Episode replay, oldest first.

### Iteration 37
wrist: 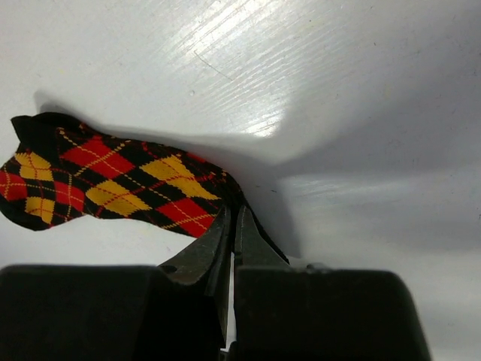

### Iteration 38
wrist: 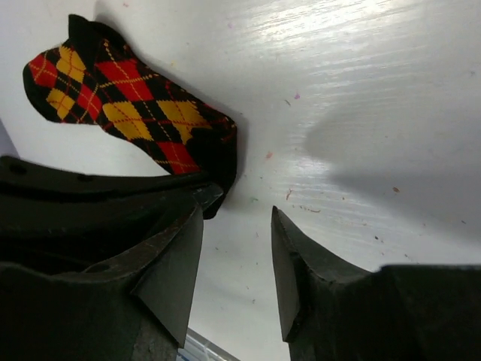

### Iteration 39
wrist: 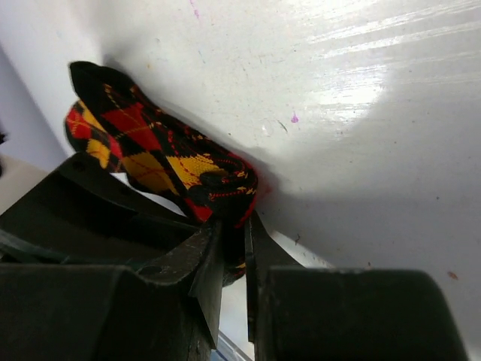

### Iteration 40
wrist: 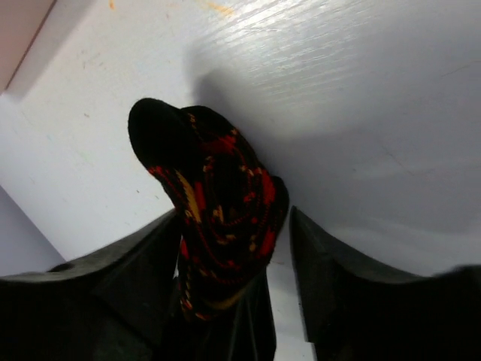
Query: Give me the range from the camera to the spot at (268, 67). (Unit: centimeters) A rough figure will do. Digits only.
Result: 13
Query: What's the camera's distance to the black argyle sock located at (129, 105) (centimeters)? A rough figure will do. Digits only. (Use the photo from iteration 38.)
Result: 23
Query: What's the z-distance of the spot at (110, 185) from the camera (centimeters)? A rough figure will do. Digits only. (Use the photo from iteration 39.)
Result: 18
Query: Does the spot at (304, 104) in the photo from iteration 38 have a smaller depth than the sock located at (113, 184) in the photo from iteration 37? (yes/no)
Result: yes
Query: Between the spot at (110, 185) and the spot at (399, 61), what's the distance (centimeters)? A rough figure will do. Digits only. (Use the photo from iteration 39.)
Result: 17
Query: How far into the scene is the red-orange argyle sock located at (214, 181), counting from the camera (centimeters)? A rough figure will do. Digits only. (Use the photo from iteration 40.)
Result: 13
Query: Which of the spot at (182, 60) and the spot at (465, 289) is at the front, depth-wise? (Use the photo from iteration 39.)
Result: spot at (465, 289)
